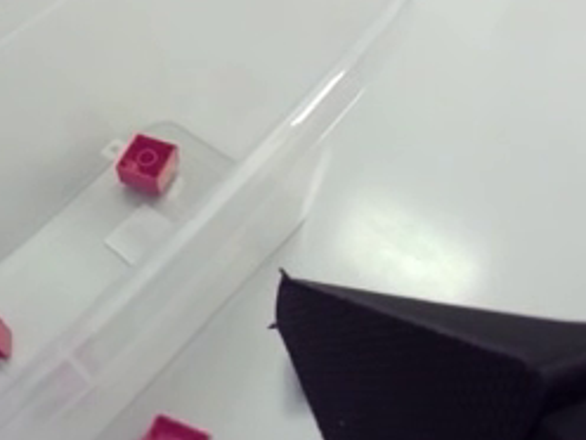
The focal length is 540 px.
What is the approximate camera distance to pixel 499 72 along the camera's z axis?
0.464 m

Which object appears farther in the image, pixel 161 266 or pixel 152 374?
pixel 152 374

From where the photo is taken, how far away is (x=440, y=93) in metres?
0.440

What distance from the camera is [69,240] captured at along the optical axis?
1.096ft

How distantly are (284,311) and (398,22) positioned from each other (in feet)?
0.513

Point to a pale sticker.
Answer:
(138, 240)

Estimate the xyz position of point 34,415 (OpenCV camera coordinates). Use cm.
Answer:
(-6.5, 5.5, 12.5)

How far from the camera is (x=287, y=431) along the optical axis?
0.952ft

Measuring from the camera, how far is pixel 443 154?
40.5cm

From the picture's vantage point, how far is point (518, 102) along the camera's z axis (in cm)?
44.6

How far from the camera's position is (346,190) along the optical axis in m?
0.379

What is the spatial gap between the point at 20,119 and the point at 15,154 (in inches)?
0.94

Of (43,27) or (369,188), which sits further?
(369,188)

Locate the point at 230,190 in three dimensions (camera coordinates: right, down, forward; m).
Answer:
(-0.019, -0.009, 0.160)

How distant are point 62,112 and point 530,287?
33.8cm

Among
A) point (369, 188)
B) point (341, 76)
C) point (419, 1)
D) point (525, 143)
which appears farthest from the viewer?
point (419, 1)

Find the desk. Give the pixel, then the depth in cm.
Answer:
[558, 74], 47.5 cm

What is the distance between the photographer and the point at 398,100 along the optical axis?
432 mm

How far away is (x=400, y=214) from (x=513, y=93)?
0.599 ft
